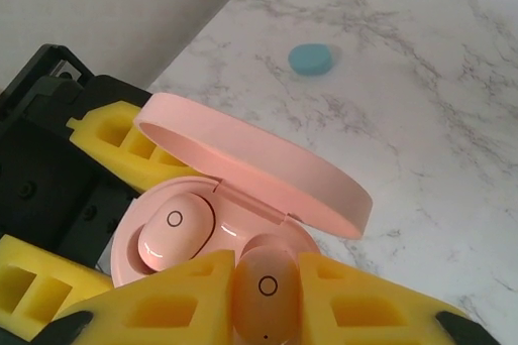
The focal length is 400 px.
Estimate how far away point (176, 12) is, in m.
0.73
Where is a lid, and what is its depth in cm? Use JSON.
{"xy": [278, 173], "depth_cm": 7.5}
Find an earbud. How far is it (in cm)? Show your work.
Pixel: (179, 228)
Endpoints: (148, 266), (203, 199)
Size in the image = √((203 − 148)² + (266 − 199)²) = 87 px
Actual size ≈ 2.2 cm
Distance = focal length × actual size ÷ size in the image = 400 × 2.2 ÷ 87 = 10.1 cm
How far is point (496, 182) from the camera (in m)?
0.40
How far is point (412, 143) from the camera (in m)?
0.45
